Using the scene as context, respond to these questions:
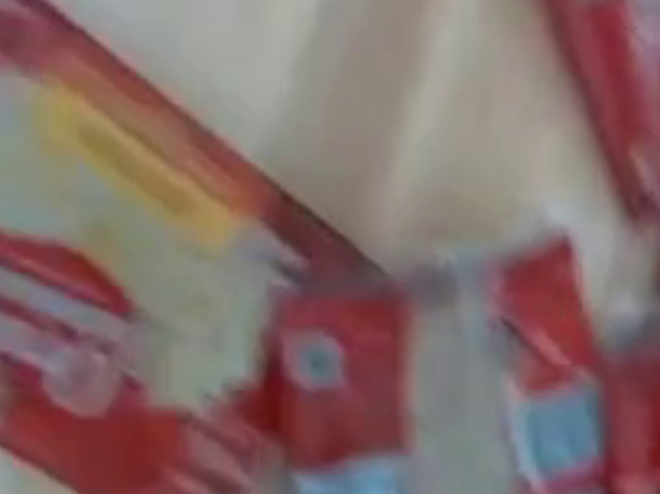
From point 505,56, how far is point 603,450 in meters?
0.14

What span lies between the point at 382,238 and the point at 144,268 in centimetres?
8.6

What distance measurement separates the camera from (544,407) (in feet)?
1.17

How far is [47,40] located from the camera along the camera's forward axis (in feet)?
0.95

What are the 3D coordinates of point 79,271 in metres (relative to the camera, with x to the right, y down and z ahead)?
(-0.070, 0.007, 0.297)

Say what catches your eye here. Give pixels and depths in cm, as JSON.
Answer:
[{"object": "bags", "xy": [34, 222], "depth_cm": 29.1}]

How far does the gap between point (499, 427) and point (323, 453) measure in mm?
66

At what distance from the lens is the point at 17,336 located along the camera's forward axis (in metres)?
0.29

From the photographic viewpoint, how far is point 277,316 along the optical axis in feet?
1.06

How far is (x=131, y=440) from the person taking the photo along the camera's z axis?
304mm

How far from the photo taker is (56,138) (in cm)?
29.3

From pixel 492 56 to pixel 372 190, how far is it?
0.209 ft

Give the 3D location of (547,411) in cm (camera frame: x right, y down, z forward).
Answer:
(7.5, 5.7, 35.7)

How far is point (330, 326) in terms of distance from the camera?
323mm

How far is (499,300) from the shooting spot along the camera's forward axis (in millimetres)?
358
